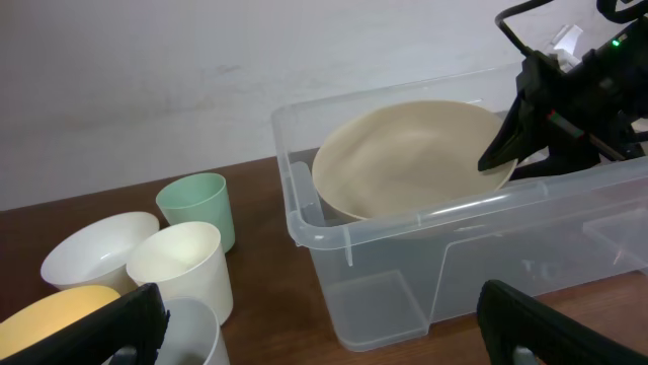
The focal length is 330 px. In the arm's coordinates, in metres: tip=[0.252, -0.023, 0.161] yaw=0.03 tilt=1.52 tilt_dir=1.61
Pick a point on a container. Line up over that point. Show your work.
Container: at (545, 234)
Spot straight below the gripper: below the picture
Error right in the picture ≈ 0.152 m
Error up in the picture ≈ 0.125 m
Picture right, in the arm's axes = (cos(yaw), sin(yaw)) = (cos(0.03), sin(0.03)) = (1.000, 0.030)
Picture up, in the arm's axes = (-sin(yaw), cos(yaw)) = (-0.030, 1.000)
Move = error right × picture right + error up × picture up = 0.152 × (1.000, 0.030) + 0.125 × (-0.030, 1.000) = (0.148, 0.130) m
Goal = tip + move = (0.252, -0.023) + (0.148, 0.130) = (0.400, 0.107) m
Distance to move = √(0.148² + 0.130²) = 0.197 m
Lined up before moving (within 0.02 m)? 0.197 ≥ 0.02, so no
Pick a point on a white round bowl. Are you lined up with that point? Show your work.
White round bowl: at (86, 260)
Spot straight below the gripper: below the picture
Error right in the picture ≈ -0.314 m
Error up in the picture ≈ 0.236 m
Picture right, in the arm's axes = (cos(yaw), sin(yaw)) = (cos(0.03), sin(0.03)) = (1.000, 0.030)
Picture up, in the arm's axes = (-sin(yaw), cos(yaw)) = (-0.030, 1.000)
Move = error right × picture right + error up × picture up = -0.314 × (1.000, 0.030) + 0.236 × (-0.030, 1.000) = (-0.321, 0.227) m
Goal = tip + move = (0.252, -0.023) + (-0.321, 0.227) = (-0.069, 0.204) m
Distance to move = √((-0.321)² + 0.227²) = 0.393 m
Lined up (within 0.02 m)? 0.393 ≥ 0.02, so no
